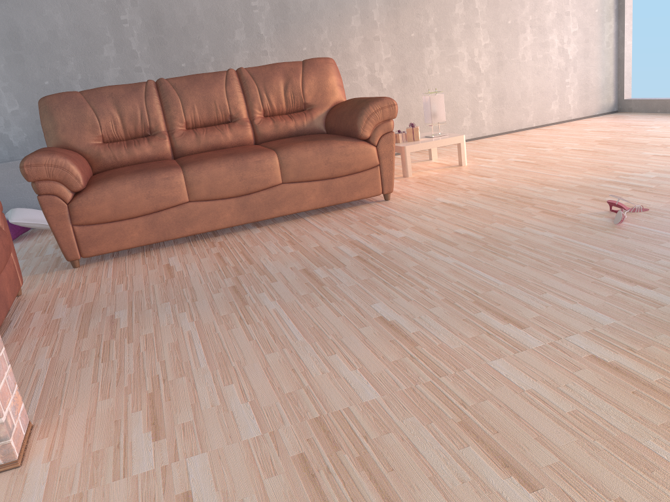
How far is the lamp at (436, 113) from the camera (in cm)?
464.8
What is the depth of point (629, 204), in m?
2.805
